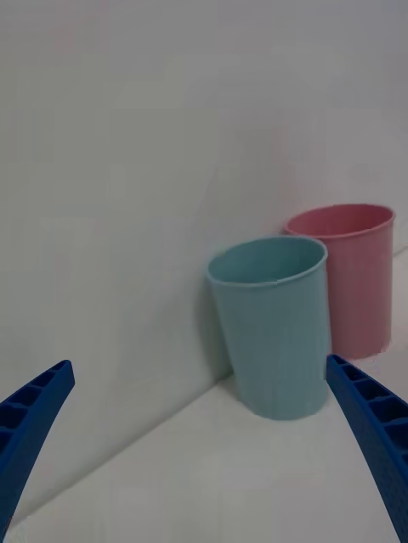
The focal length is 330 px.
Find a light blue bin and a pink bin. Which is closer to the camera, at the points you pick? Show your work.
Light blue bin: pixel (274, 310), depth: about 40.3 cm
Pink bin: pixel (360, 246), depth: about 46.7 cm
Depths: 40.3 < 46.7
Closer to the camera: light blue bin
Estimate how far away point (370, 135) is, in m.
0.675
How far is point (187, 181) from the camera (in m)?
0.469
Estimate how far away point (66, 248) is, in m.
0.399
